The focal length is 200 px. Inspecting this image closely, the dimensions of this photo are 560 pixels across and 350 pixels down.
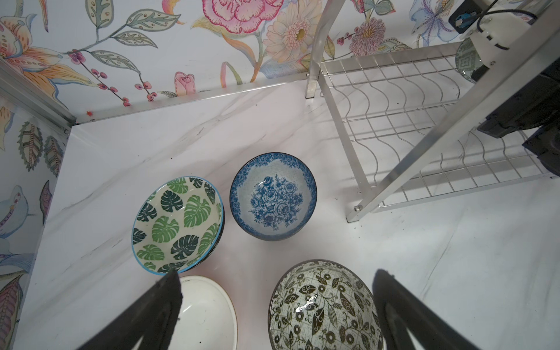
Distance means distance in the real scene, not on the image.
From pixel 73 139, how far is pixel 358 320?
0.572 m

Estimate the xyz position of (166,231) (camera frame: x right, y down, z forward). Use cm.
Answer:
(-16.2, 8.3, 28.6)

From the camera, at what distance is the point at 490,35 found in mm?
268

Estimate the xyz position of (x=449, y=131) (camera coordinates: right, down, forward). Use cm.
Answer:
(11.2, -2.4, 12.8)

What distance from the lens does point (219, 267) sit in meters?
0.293

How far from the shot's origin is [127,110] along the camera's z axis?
0.448m

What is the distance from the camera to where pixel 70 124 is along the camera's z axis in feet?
1.423

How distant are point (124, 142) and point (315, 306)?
434 mm

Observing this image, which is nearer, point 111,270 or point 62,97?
point 111,270

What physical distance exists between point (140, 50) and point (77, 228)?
0.314 m

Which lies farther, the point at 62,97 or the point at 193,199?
the point at 62,97

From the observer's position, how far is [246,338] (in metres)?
0.257

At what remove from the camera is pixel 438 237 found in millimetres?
306

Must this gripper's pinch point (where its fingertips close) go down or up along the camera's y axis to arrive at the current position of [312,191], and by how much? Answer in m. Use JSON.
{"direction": "up", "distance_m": 0.024}

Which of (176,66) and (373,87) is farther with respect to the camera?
(373,87)

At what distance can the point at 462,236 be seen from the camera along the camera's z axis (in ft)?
1.008

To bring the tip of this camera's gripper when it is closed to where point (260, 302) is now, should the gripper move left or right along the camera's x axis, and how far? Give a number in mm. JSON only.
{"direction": "left", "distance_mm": 24}

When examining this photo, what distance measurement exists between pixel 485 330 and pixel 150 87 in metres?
0.686

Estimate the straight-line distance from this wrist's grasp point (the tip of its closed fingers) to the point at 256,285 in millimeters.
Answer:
216

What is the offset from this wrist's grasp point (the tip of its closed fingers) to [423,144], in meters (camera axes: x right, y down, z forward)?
(0.111, -0.069, 0.054)

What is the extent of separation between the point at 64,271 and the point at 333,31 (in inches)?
25.07

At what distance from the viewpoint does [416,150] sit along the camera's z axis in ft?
0.514

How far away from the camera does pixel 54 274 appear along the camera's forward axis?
0.290 m

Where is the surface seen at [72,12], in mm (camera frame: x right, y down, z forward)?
(-325, -235, 311)

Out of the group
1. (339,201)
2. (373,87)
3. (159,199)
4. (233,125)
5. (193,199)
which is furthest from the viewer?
(373,87)

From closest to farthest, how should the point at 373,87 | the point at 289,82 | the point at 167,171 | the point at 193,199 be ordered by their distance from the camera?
the point at 193,199
the point at 167,171
the point at 373,87
the point at 289,82
